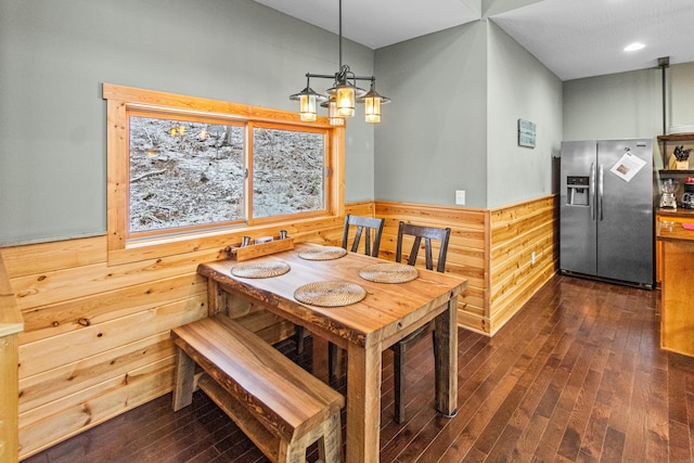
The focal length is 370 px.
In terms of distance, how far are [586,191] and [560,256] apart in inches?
34.7

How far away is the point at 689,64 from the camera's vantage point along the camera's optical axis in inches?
170

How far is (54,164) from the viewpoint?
1841 mm

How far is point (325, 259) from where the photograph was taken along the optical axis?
8.11 feet

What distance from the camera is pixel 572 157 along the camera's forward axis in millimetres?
4570

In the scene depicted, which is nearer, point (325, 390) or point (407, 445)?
point (325, 390)

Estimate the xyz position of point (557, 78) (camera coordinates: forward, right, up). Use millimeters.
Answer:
(4926, 2810, 2037)

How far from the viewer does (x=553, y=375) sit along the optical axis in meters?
2.48

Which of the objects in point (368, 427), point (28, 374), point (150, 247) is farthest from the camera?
point (150, 247)

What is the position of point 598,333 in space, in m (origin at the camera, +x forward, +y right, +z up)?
(3.11, 2.11, -0.86)

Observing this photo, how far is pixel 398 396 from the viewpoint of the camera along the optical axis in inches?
79.2

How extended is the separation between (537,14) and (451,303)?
8.30 feet

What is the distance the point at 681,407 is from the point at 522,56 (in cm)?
319

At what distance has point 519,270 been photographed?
376cm

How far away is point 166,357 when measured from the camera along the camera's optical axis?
2297 mm

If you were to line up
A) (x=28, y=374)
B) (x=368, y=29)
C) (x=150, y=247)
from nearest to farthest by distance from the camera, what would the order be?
(x=28, y=374) < (x=150, y=247) < (x=368, y=29)

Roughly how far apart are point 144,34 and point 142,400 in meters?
2.14

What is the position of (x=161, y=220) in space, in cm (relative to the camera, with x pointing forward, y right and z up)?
(238, -120, 7)

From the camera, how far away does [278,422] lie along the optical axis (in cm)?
142

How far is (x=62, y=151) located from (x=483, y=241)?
9.50ft

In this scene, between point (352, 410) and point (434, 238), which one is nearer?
point (352, 410)

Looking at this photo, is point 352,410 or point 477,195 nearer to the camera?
point 352,410

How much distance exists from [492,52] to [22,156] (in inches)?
128
